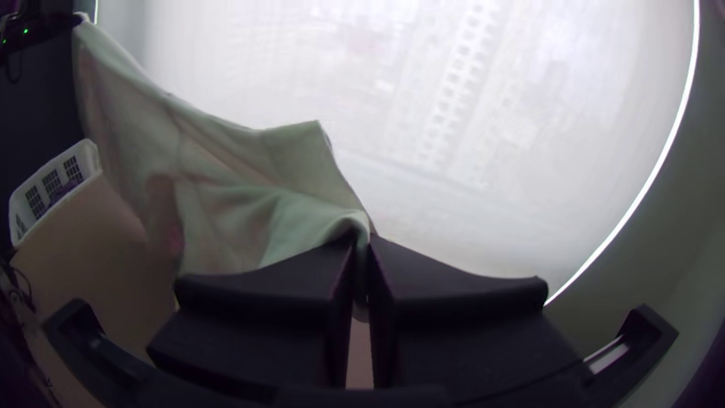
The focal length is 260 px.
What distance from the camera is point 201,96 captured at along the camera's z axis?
0.610 metres

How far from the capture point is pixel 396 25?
1.341 ft

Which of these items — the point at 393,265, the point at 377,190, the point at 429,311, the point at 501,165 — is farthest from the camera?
the point at 377,190

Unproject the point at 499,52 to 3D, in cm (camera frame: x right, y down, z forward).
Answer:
(23.9, -21.2, 37.4)

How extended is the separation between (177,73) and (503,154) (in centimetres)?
88.7

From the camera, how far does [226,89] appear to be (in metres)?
0.578

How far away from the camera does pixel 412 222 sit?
0.617 meters

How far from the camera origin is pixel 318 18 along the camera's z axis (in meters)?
0.437

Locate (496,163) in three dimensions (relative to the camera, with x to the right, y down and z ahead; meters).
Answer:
(0.272, -0.020, 0.480)

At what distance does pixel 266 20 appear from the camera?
1.510 feet

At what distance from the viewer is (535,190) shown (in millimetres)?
472

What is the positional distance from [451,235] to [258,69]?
23.92 inches

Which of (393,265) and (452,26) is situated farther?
(452,26)

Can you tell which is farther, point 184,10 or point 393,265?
point 184,10

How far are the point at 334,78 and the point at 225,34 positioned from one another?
12.27 inches

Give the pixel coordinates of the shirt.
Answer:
(287, 219)

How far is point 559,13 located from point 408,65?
312 mm

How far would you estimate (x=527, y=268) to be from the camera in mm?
572
